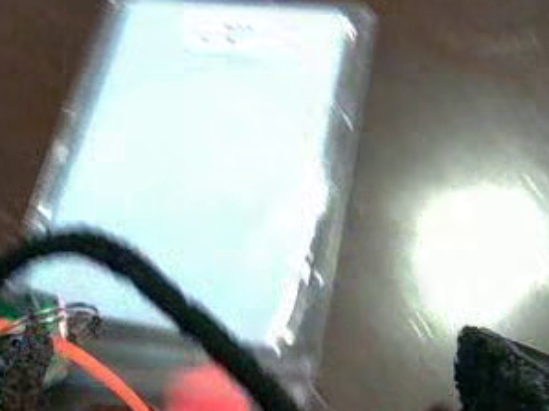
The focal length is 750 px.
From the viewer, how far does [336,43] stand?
0.609ft

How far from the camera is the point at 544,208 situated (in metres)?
0.155

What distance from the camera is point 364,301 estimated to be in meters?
0.141

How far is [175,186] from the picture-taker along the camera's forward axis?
0.159m

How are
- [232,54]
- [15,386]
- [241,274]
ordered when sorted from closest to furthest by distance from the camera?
[15,386], [241,274], [232,54]

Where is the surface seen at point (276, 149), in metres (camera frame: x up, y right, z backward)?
(0.012, 0.000, -0.165)

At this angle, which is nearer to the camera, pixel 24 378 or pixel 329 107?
pixel 24 378

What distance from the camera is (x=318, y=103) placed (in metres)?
0.173

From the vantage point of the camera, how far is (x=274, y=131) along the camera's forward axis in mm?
169

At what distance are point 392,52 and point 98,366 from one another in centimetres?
10.5

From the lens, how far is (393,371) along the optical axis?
131mm

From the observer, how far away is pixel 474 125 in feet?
0.555

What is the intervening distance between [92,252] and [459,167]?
82 millimetres

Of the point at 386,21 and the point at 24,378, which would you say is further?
the point at 386,21

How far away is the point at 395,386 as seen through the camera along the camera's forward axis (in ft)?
0.424

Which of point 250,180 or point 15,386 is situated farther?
point 250,180

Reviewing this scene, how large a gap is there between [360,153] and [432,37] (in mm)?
41

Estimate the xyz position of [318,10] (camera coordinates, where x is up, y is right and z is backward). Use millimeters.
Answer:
(49, 10, -194)

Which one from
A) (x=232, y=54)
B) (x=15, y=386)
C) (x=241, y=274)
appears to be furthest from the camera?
(x=232, y=54)

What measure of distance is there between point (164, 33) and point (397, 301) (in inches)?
3.75

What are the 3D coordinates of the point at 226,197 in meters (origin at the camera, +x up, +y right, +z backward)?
(0.002, -0.010, -0.157)

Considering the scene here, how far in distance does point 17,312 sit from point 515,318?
91 millimetres
